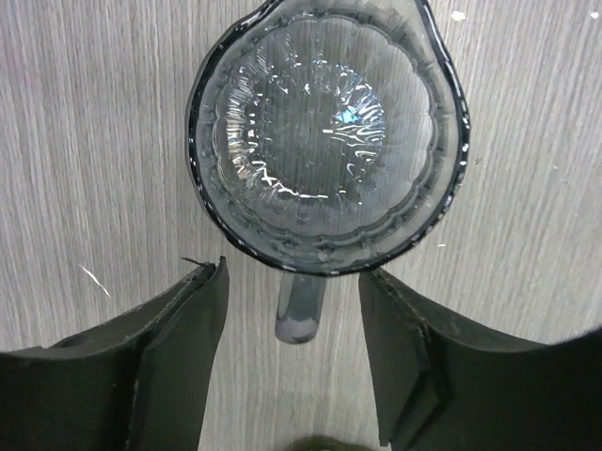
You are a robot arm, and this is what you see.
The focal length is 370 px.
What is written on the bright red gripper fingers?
The gripper fingers are black, not bright red, and no writing can be seen on them.

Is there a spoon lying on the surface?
No, none is visible.

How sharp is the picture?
The picture is somewhat soft and grainy, with fine details slightly blurred.

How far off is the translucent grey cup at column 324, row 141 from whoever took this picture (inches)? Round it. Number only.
7

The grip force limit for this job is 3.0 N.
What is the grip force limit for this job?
The grip force limit is 3.0 N.

